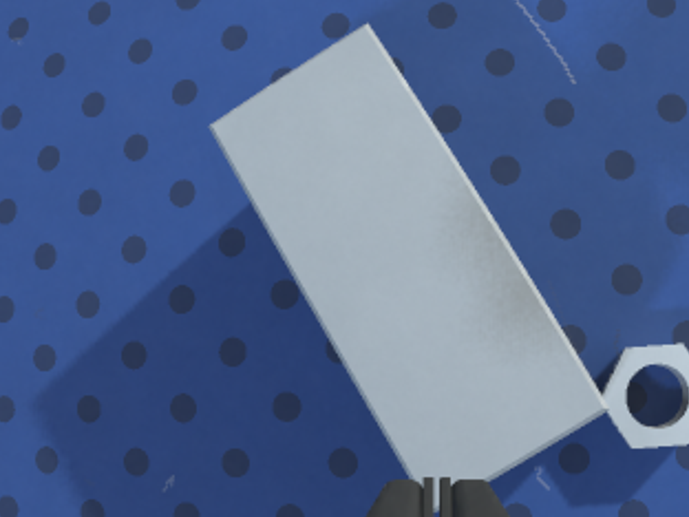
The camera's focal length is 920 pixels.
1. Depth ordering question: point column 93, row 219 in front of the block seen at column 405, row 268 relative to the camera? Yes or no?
no
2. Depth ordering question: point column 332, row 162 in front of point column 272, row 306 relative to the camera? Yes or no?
yes
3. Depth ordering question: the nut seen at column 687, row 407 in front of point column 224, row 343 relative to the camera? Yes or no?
yes
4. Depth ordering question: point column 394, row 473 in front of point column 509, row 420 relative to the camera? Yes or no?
no
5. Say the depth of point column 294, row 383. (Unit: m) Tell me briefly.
Looks like 0.257 m.
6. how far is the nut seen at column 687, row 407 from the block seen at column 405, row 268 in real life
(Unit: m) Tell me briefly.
roughly 0.084 m
